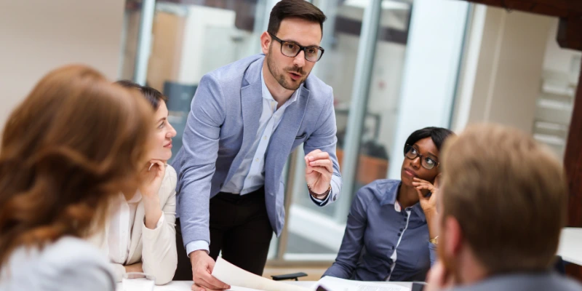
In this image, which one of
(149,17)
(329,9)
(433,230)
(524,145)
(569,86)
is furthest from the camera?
(569,86)

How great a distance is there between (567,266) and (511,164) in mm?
4092

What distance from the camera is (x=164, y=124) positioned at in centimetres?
248

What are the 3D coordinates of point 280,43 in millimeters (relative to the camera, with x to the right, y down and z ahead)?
(-46, -446, 2506)

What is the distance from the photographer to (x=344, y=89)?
523 centimetres

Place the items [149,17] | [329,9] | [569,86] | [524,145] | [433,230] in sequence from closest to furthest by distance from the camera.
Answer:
1. [524,145]
2. [433,230]
3. [149,17]
4. [329,9]
5. [569,86]

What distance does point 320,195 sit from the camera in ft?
8.32

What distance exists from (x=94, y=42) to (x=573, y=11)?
370cm

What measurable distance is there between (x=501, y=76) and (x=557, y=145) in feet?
5.46

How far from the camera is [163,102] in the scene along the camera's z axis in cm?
249

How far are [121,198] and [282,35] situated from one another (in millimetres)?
976

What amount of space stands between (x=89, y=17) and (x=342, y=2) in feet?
7.54

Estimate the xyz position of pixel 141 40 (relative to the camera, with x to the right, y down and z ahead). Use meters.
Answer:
(-1.07, -0.75, 4.09)

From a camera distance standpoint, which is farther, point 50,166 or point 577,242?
point 577,242

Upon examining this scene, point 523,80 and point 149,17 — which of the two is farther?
point 523,80

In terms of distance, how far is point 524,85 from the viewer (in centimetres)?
550

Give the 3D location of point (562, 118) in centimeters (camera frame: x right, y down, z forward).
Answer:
(296, -29, 625)

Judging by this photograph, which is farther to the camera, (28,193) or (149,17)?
(149,17)

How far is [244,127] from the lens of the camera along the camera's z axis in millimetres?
2562

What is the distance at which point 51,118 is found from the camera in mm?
1113

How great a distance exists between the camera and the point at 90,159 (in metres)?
1.12

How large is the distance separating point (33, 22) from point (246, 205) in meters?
1.79

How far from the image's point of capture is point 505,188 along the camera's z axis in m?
1.00
